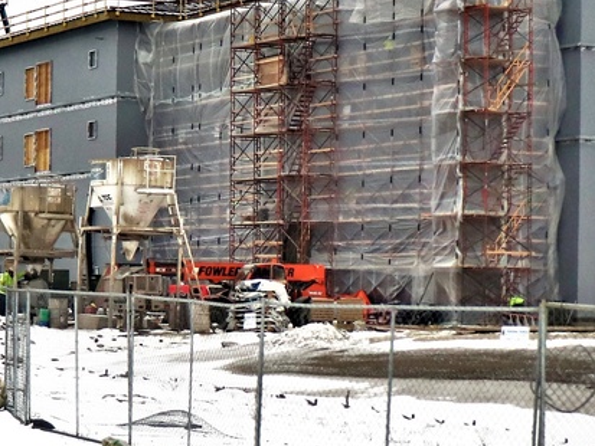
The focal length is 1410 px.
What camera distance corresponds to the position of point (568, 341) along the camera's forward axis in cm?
2712

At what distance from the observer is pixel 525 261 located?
44.7 m

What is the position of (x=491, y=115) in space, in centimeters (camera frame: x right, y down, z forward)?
(626, -345, 4528)

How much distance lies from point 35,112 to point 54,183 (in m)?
7.04

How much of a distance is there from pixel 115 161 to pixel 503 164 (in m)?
14.0

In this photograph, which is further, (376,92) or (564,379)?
(376,92)

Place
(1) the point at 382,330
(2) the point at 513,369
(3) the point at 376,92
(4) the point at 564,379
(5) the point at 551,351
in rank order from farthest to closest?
(3) the point at 376,92 > (1) the point at 382,330 > (2) the point at 513,369 > (4) the point at 564,379 > (5) the point at 551,351

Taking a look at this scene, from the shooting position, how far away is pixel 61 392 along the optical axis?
25.2 metres

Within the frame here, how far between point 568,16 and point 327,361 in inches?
773

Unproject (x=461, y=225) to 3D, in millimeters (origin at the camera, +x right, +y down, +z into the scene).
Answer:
(5241, 68, 44921)

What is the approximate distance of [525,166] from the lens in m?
44.9

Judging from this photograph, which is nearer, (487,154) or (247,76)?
(487,154)

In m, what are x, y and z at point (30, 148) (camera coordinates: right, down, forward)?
(-12.50, -3.48, 65.95)

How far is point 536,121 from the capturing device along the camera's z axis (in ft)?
149

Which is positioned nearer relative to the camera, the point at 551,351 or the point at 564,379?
the point at 551,351

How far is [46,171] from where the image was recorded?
6446 centimetres

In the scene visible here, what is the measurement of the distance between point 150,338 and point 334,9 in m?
18.5

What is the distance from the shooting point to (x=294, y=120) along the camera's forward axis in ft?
167

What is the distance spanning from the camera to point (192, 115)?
57.4 m

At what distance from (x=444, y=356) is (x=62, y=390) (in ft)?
29.3

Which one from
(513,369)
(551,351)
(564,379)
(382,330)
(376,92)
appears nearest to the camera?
(551,351)

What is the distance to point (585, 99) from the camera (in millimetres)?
44942

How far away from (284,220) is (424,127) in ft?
22.4
